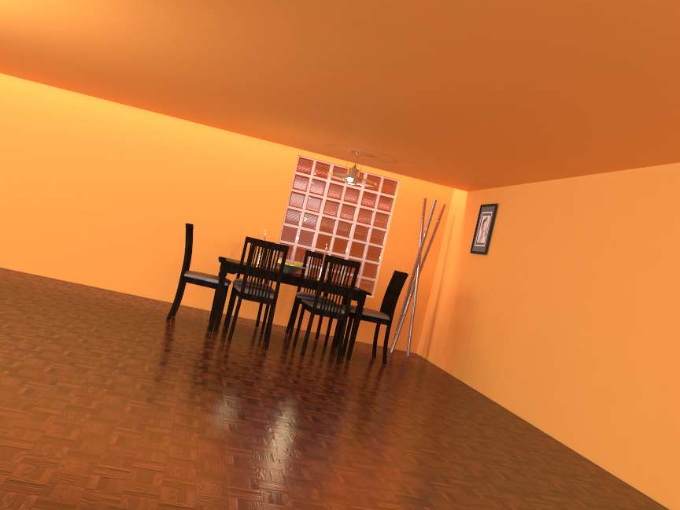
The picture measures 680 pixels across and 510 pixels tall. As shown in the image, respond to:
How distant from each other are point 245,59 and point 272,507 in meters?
2.36

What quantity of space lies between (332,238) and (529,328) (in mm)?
2622

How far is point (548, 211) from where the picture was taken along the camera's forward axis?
16.9 feet

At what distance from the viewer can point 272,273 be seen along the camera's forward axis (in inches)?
219

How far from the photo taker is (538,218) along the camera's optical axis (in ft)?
17.3

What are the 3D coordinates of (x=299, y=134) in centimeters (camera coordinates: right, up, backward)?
(-33, 99, -575)

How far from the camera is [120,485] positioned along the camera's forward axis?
2.08 meters

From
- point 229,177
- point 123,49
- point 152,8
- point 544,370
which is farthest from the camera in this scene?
point 229,177

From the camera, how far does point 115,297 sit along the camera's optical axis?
625 centimetres

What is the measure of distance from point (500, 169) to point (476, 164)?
0.60 feet

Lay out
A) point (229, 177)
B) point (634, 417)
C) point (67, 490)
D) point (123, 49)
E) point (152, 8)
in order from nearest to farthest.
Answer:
point (67, 490) → point (152, 8) → point (634, 417) → point (123, 49) → point (229, 177)

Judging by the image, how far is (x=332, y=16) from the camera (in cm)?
270

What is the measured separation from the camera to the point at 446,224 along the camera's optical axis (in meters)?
7.29

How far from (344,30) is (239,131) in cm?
358

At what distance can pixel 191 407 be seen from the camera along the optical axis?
124 inches

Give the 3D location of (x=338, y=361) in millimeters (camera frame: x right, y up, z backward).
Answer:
(-9, -834, -5472)

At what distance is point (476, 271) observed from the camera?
6217mm

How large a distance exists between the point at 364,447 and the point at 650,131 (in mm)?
1988

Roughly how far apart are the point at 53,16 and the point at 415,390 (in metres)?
3.30

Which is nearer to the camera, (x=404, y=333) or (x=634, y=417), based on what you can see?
(x=634, y=417)

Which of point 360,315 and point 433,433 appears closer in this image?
point 433,433

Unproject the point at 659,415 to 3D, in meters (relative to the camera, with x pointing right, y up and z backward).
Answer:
(1.59, -0.80, -3.50)

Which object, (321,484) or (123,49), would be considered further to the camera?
(123,49)
